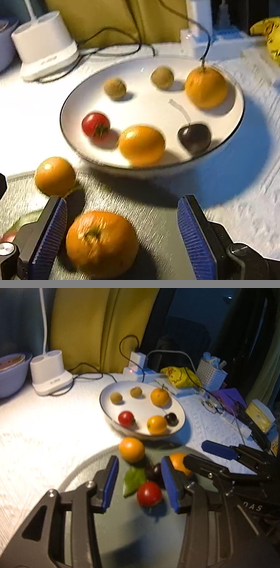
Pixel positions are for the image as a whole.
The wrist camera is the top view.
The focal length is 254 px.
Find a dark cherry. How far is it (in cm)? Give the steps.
Location: (194, 137)
Opposite edges: (182, 146), (210, 129)
Size in pixels = √((210 − 182)² + (146 − 129)²) = 33 px
Real size ≈ 2.6 cm
Distance = focal length × real size / size in pixels = 254 × 2.6 / 33 = 20.0 cm
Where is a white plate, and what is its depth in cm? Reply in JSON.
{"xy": [236, 104], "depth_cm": 21.6}
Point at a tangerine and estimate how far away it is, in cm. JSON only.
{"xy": [102, 248], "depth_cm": 12.7}
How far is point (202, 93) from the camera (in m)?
0.225
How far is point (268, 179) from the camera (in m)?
0.177
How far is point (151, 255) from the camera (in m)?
0.151
